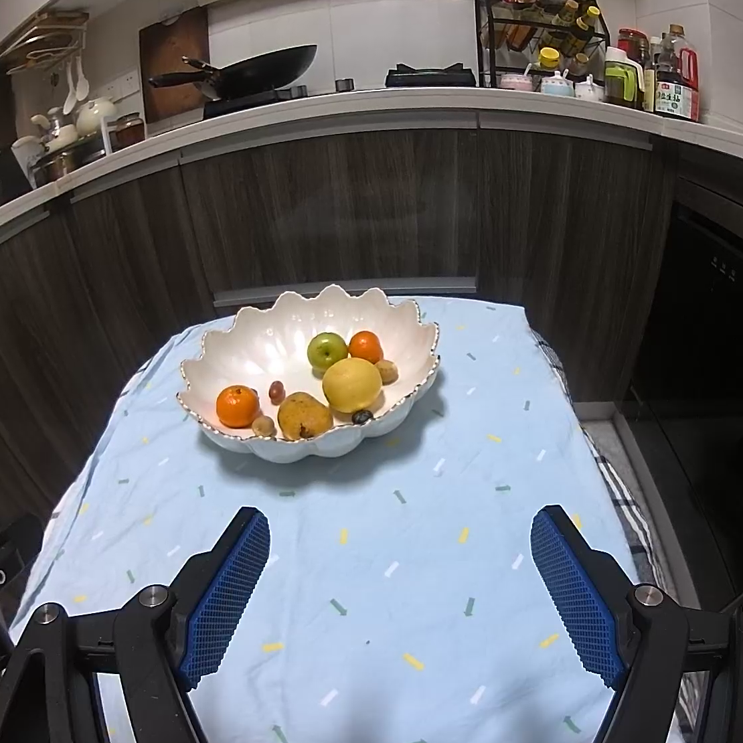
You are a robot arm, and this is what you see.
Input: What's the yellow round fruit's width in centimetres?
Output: 6 centimeters.
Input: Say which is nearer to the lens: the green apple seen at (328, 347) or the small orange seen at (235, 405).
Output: The small orange.
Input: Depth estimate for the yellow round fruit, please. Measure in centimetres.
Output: 41 centimeters.
